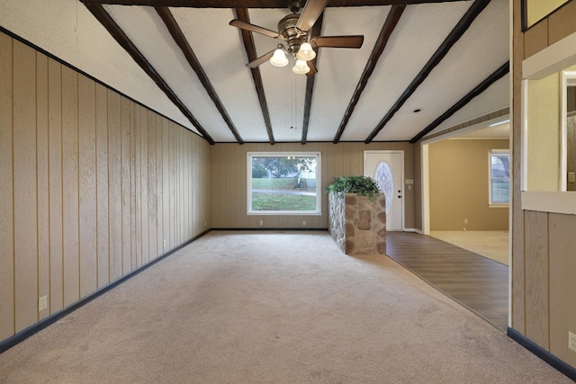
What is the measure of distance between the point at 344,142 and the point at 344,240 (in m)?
3.15

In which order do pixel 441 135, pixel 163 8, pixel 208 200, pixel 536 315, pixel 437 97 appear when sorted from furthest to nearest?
pixel 208 200 → pixel 441 135 → pixel 437 97 → pixel 163 8 → pixel 536 315

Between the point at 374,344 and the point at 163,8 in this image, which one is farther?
the point at 163,8

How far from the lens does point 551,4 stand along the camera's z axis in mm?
1806

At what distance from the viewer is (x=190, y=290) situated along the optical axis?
9.27 ft

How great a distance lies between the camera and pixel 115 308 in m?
2.40

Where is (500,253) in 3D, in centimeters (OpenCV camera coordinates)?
(373, 107, 427)

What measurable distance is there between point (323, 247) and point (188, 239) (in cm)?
288

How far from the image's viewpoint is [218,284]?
297cm

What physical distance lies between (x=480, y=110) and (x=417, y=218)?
2.93 m

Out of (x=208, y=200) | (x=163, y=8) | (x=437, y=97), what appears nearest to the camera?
(x=163, y=8)

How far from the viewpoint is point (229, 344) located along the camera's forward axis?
6.00 ft

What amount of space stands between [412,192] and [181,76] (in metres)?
5.96

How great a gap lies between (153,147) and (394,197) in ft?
18.8

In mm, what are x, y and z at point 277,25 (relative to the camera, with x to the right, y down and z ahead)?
(-111, -1788, 2611)

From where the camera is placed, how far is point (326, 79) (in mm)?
3818

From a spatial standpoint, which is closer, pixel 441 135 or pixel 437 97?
pixel 437 97

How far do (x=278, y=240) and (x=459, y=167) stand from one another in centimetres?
508

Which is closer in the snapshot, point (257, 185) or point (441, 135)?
point (441, 135)

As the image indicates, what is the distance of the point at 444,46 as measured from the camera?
9.85 feet

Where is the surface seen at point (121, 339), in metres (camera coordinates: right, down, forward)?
(-1.30, 1.16, 1.90)

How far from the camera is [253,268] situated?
356 cm

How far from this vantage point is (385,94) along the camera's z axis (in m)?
4.22
